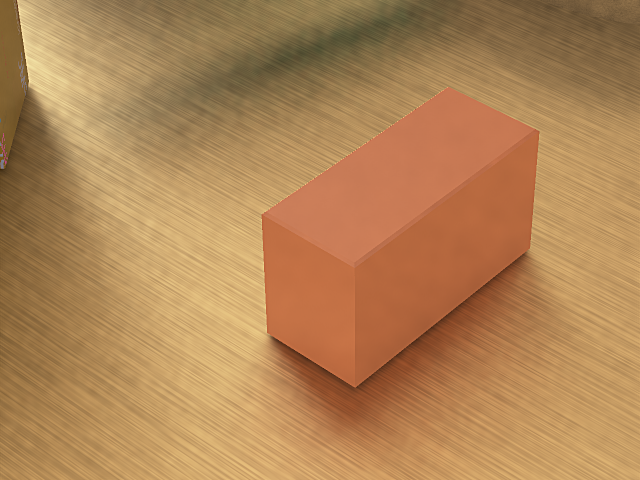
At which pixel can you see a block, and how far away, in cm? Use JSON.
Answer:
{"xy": [398, 233], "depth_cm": 54.0}

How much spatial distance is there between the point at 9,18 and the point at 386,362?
0.204m

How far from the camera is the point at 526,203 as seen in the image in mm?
595

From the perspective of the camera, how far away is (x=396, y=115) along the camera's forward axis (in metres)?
0.676

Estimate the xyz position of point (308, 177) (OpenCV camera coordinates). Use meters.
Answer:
(-0.004, -0.023, 0.647)

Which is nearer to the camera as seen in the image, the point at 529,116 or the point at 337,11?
the point at 529,116

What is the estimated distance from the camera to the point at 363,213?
0.547 meters

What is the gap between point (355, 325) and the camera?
544 millimetres

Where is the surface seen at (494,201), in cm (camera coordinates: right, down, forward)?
(5.7, -1.3, 57.7)

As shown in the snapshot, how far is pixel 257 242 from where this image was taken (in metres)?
0.618

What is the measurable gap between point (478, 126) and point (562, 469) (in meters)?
0.119

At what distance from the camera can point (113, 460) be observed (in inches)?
21.24

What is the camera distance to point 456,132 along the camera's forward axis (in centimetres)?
57.8

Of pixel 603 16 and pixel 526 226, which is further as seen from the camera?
pixel 603 16

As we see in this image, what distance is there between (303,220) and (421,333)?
0.063 m

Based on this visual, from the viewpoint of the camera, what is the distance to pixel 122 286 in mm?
602

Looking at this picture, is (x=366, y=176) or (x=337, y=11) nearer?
(x=366, y=176)

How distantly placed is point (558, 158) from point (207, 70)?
0.146 metres
